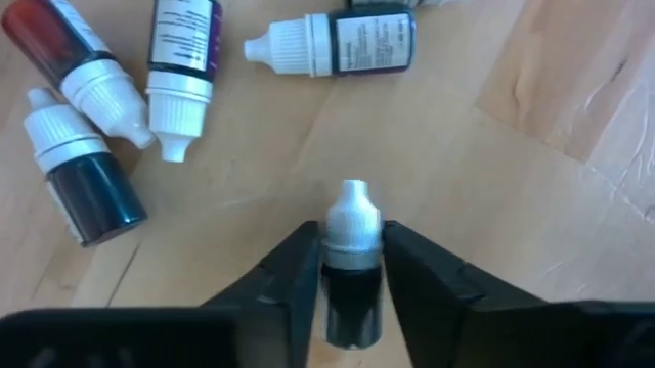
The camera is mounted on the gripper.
### What's the camera's distance to point x=599, y=202 (cm)?
Around 11.2 cm.

### What's the camera's distance to point x=532, y=49 (cm)?
Around 10.9 cm.

### What's the camera's distance to the white-capped dropper bottle seen at x=353, y=250 (cm)?
Around 9.5 cm.

### What's the camera's distance to point x=86, y=58 (cm)?
Around 9.3 cm.

### What's the camera's distance to point x=505, y=142 (cm)?
Around 11.1 cm.

### What's the camera's distance to point x=440, y=291 (cm)?
Around 6.8 cm.

### Distance from camera to point x=599, y=192: does it exceed 8 cm?
Yep

